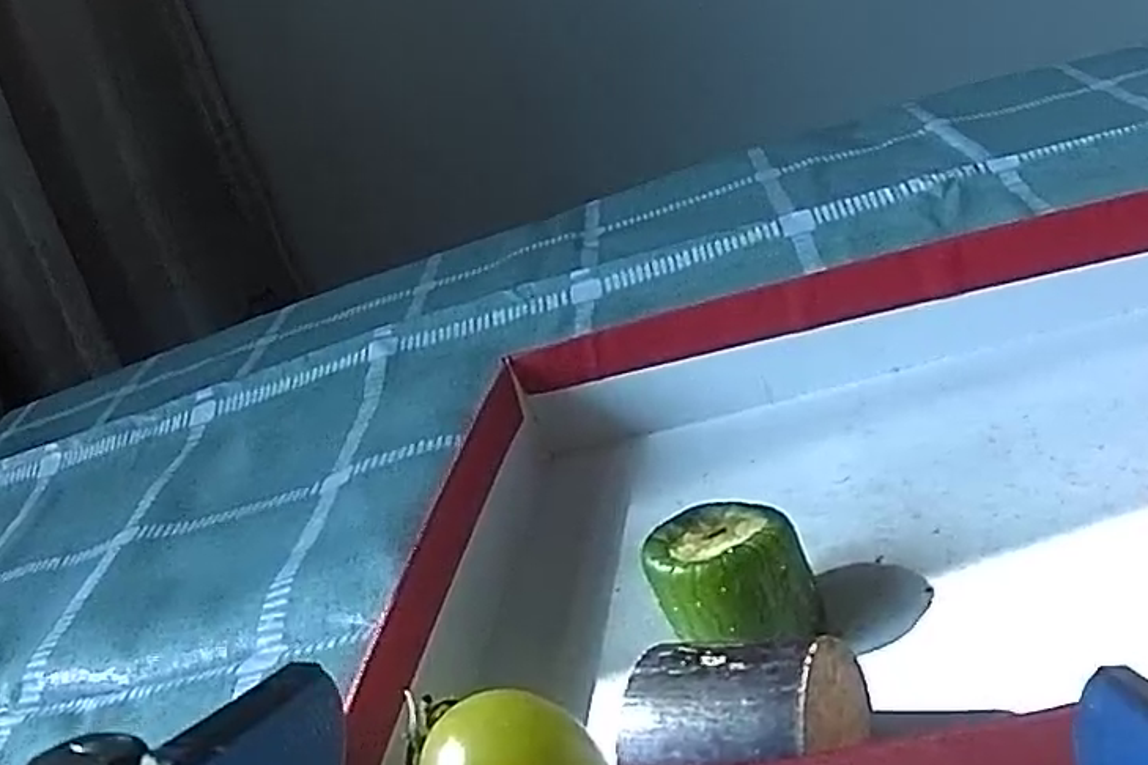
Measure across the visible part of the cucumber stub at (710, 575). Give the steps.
True span: about 3.4 cm
Edges: (646, 581), (810, 567)
Span in pixels = sqrt((810 - 646)^2 + (581 - 567)^2) = 165 px
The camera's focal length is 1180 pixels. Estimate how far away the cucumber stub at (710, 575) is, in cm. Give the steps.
Depth = focal length * true span / span in pixels = 1180 * 3.4 / 165 = 24.3 cm
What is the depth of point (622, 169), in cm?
121.8
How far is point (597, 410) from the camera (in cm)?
34.8
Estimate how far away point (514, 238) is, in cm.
60.3
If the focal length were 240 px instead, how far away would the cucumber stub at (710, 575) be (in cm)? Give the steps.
Depth = focal length * true span / span in pixels = 240 * 3.4 / 165 = 4.9 cm
